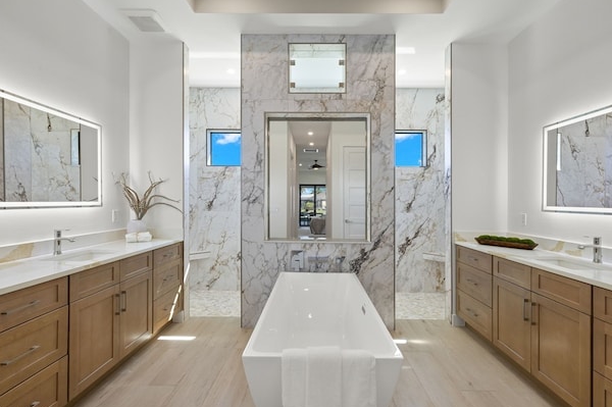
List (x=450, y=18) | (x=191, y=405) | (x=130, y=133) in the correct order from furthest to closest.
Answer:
1. (x=130, y=133)
2. (x=450, y=18)
3. (x=191, y=405)

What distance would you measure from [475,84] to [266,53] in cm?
223

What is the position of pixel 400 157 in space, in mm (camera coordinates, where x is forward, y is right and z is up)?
(4558, 1391, 675)

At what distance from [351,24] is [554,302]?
2.82 meters

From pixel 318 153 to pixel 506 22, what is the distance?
2148 millimetres

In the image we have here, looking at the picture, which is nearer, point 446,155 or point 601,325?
point 601,325

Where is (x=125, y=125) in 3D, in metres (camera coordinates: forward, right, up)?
(3.31, -1.90, 0.82)

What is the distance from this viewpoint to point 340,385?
1377 mm

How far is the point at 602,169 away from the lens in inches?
85.9

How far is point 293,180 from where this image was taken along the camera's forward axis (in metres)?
3.41

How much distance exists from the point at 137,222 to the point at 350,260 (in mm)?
2150

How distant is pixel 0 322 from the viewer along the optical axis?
142 centimetres

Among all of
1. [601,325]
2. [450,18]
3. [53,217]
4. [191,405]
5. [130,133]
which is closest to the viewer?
[601,325]

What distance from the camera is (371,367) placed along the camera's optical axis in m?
1.38

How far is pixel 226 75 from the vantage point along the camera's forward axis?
4.17 m

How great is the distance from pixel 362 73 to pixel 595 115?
6.29 ft

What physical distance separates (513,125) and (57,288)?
4.03m

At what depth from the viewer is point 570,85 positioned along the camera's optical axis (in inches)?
97.5

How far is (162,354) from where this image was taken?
8.65ft

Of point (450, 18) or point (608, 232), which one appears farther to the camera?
point (450, 18)

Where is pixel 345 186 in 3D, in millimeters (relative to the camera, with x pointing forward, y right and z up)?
(3381, 430, 188)

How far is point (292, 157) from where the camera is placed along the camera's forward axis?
3.41m
